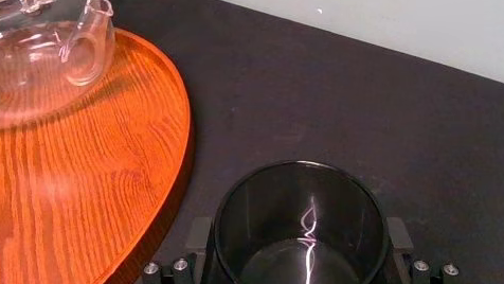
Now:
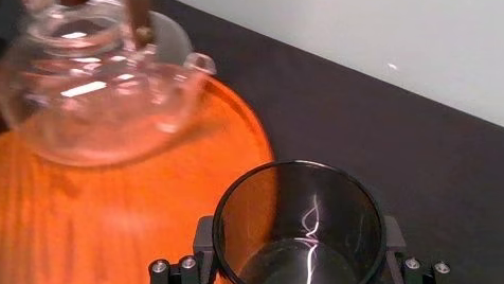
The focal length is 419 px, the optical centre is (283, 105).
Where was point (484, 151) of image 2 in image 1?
[408, 84]
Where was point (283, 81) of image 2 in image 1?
[210, 34]
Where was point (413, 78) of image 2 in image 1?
[341, 22]
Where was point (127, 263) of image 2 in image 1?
[38, 220]
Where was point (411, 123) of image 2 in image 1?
[337, 64]
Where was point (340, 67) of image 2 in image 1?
[269, 17]
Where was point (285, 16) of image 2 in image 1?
out of view
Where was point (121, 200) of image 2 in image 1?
[33, 161]
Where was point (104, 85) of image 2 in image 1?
out of view
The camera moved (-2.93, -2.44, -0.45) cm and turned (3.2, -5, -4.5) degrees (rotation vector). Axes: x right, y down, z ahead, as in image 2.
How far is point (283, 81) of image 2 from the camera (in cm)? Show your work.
Same point in image 1: (210, 34)
Lens distortion: small
With the camera's turn undone = (210, 34) rotated by (-3.2, 5, 4.5) degrees = (252, 55)
Shift in x = 252 - 283 = -31 px
Pixels from centre = 252 - 283 = -31 px
Depth = (focal length * move right - pixels from centre * move ahead) / shift = (419 * (-2.93) - (-31) * (-0.45)) / (-31) = (-1227.67 - 13.95) / (-31) = -1241.62 / (-31) = 40.1 cm
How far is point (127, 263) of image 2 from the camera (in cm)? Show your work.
Same point in image 1: (38, 220)
Lens distortion: small
With the camera's turn undone = (38, 220) rotated by (-3.2, 5, 4.5) degrees = (73, 222)
Shift in x = 73 - 127 = -54 px
Pixels from centre = 73 - 283 = -210 px
Depth = (focal length * move right - pixels from centre * move ahead) / shift = (419 * (-2.93) - (-210) * (-0.45)) / (-54) = (-1227.67 - 94.5) / (-54) = -1322.17 / (-54) = 24.5 cm
